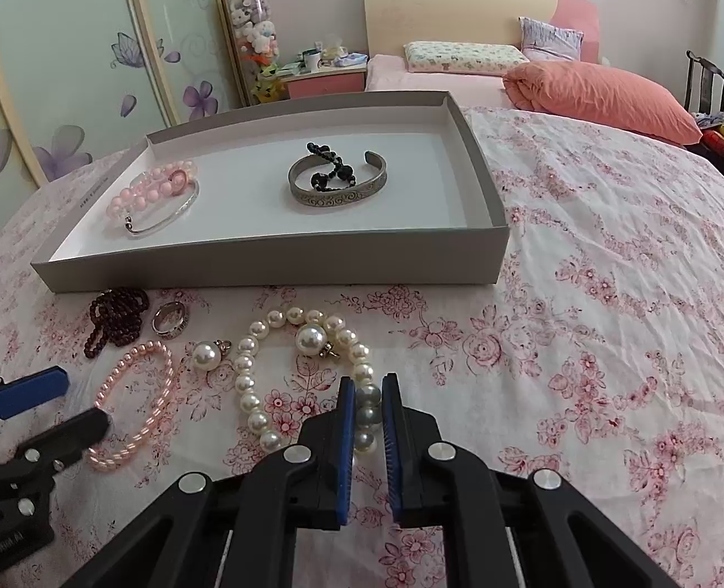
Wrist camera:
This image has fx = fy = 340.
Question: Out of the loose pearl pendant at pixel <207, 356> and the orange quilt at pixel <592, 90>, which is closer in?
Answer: The loose pearl pendant

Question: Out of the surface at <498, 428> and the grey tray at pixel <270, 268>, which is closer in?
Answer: The surface at <498, 428>

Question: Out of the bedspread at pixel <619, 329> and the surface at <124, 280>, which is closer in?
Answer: The bedspread at pixel <619, 329>

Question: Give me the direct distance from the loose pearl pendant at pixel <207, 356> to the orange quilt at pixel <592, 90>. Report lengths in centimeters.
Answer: Roughly 121.5 centimeters

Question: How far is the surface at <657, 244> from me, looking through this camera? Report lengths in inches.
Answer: Roughly 6.6 inches

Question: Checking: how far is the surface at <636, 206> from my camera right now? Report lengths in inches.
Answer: Roughly 7.6 inches

